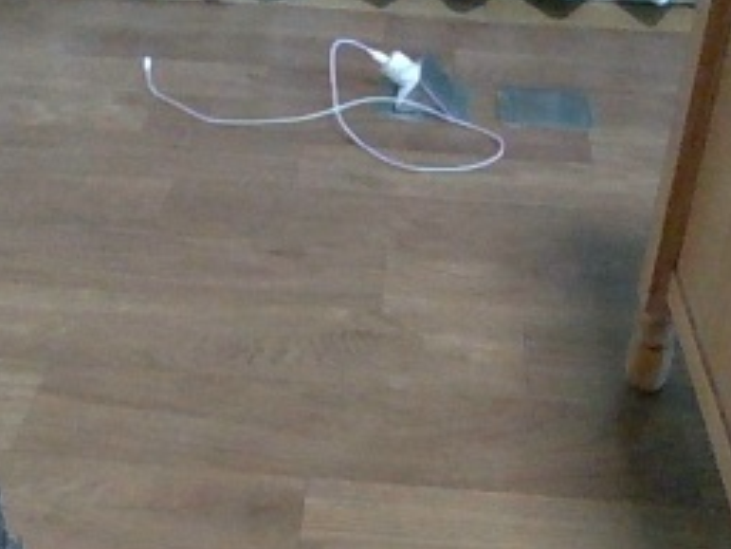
What depth would a depth sensor at the camera report for the point at <234, 322> in centimeters? Number only. -> 105.2
i need the depth for the point at <220, 41>
Measure in centimeters. Number only. -> 161.5
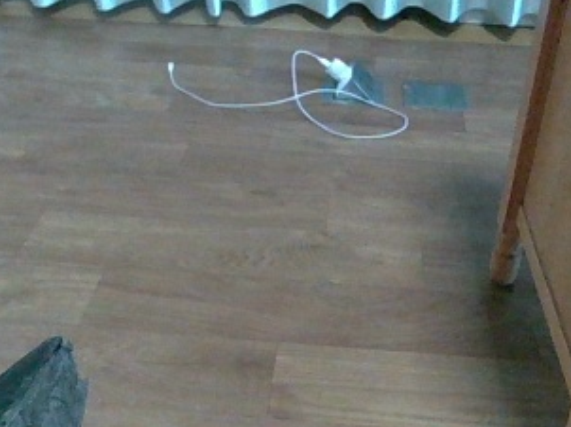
What depth would a depth sensor at the camera report for the point at <33, 180> in centimeters? Number only. -> 116.5
i need the depth for the point at <426, 393>
Measure in centimeters. Number only. -> 82.1
